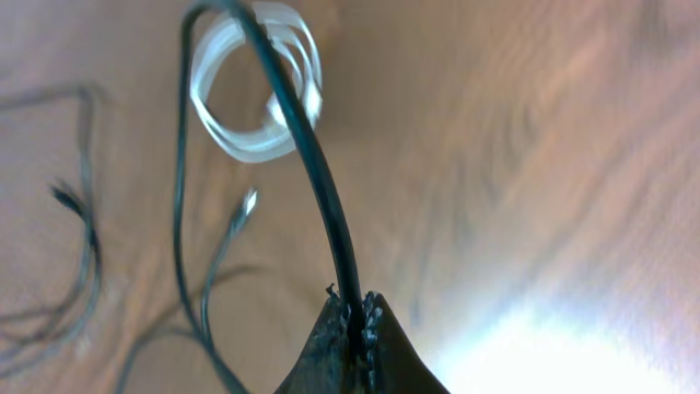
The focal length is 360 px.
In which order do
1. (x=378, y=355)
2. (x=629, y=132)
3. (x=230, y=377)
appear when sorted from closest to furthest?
(x=378, y=355)
(x=629, y=132)
(x=230, y=377)

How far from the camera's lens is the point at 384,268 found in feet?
0.880

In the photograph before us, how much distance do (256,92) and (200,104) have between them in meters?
0.049

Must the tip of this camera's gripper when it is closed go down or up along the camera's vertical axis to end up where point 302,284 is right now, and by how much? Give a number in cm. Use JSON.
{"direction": "down", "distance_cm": 3.4}

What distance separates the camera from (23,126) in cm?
33.2

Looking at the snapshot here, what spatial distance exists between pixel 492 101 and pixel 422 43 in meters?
0.070

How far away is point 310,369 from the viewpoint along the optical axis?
60 mm

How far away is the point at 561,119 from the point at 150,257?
34.4 cm

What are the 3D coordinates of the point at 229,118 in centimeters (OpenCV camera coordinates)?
(-9.9, -6.5, 29.8)

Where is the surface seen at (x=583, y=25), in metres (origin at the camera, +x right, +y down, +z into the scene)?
(0.173, -0.124, 0.257)

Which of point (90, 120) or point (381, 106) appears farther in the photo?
point (90, 120)

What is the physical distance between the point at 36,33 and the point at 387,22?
334 mm

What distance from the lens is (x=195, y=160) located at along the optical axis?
0.987ft

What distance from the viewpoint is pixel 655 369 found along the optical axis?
234mm

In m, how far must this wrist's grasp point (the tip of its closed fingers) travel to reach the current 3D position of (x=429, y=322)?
0.185

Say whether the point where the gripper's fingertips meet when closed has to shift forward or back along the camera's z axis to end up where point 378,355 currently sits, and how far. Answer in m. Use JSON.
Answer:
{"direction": "back", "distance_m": 0.032}

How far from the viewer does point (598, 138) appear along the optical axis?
250mm

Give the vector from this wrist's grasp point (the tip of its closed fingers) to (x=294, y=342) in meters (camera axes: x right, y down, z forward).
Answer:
(-0.040, 0.079, 0.181)

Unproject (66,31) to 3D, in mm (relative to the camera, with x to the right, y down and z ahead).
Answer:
(-264, -155, 331)

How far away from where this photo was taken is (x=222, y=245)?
0.955 feet

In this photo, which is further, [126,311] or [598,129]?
[126,311]

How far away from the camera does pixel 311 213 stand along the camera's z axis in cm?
28.1

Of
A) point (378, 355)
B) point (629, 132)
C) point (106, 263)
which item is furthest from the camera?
point (106, 263)

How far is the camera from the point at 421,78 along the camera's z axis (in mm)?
274

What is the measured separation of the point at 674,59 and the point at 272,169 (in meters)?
0.301

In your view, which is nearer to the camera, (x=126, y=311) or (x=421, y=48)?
(x=421, y=48)

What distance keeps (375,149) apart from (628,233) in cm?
18.6
